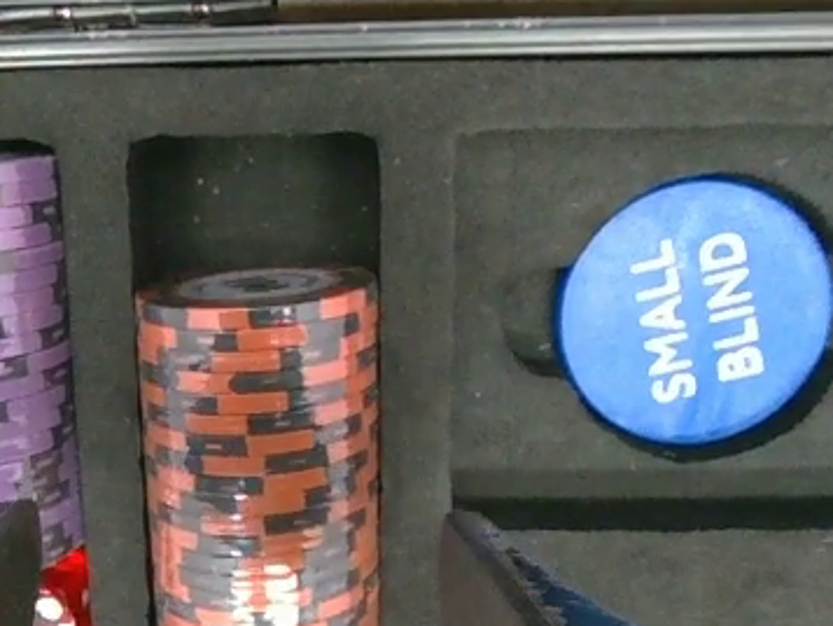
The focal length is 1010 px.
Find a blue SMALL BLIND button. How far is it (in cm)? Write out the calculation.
Position in the image: (698, 283)
Endpoints: (597, 413), (796, 213)
Apparent span = √((796 − 597)² + (413 − 213)²) = 282 px
Physical span ≈ 4.8 cm
Distance from the camera = focal length × physical span / apparent span = 1010 × 4.8 / 282 = 17.2 cm
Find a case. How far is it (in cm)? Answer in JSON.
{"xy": [374, 24], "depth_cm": 15.2}
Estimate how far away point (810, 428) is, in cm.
17.8
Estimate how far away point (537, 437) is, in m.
0.18
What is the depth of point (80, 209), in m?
0.16
